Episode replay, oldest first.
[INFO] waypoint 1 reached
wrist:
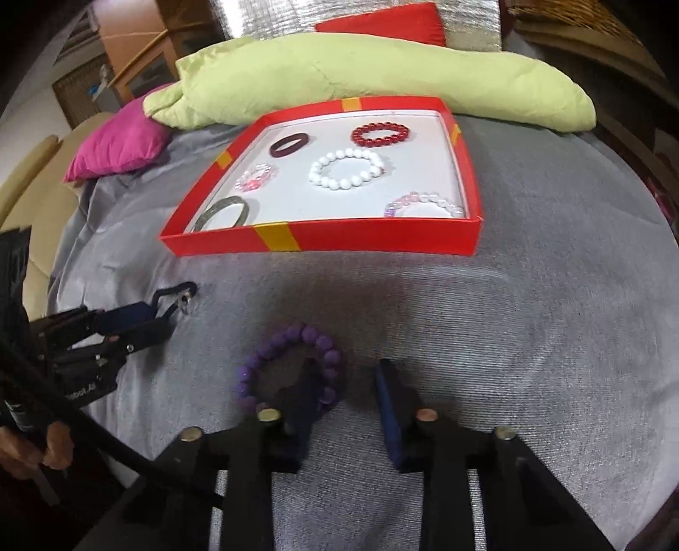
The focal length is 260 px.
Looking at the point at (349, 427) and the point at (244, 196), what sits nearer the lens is the point at (349, 427).
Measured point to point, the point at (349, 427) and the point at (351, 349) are 4.2 centimetres apart.
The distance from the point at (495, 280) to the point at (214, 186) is 30.0 centimetres.
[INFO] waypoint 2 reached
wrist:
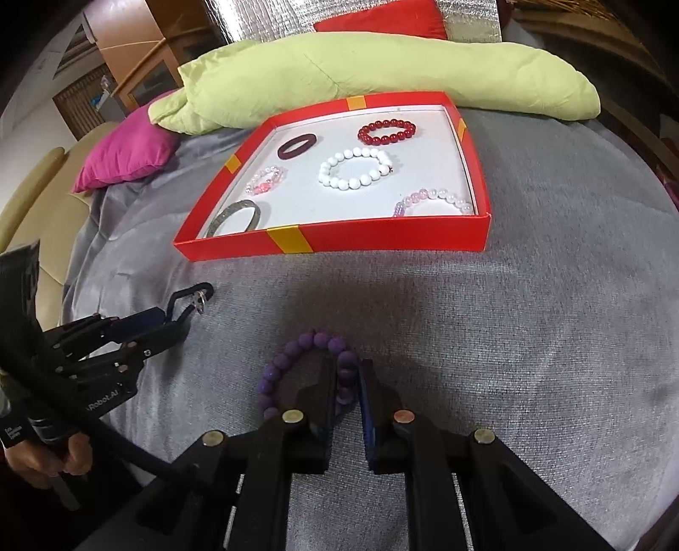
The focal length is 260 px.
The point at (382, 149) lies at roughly 23.0 centimetres from the camera.
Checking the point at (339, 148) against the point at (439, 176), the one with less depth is the point at (439, 176).
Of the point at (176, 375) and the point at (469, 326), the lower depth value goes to the point at (469, 326).
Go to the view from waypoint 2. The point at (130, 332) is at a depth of 14.8 centimetres.
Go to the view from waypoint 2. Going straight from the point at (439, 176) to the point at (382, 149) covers 7.6 centimetres.
